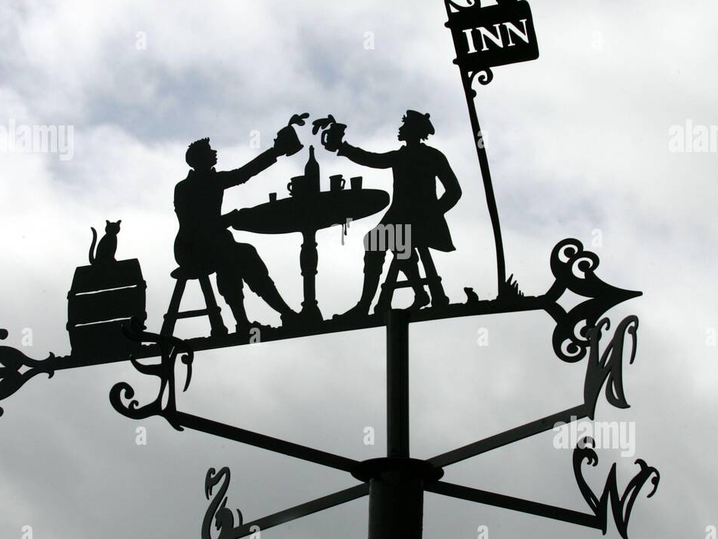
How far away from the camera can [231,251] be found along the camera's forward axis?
453 cm

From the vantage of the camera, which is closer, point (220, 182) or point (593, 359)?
point (593, 359)

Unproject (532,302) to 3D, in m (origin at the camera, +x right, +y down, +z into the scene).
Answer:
(0.61, 0.12, 3.99)

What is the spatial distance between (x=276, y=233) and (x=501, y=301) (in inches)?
38.2

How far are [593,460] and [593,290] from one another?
0.62m

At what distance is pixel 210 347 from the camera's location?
4180 millimetres

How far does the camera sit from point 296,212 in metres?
4.41

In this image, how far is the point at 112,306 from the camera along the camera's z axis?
4.51 metres

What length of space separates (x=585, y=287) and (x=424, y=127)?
3.20 feet

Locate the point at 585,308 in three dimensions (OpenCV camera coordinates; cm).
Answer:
(80, 14, 400)

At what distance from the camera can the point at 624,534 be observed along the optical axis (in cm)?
375

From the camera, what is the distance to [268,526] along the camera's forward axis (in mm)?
3794

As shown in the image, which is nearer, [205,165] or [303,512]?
[303,512]

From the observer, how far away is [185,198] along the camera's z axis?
463 cm

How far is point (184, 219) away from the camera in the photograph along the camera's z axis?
15.1 feet

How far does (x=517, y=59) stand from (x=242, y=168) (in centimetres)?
127

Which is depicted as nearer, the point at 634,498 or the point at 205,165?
the point at 634,498

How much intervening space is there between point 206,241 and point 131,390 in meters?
0.92

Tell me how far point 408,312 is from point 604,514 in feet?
3.13

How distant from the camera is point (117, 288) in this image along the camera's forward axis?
179 inches

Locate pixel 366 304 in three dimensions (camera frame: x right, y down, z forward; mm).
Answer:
(28, 127, 4117)
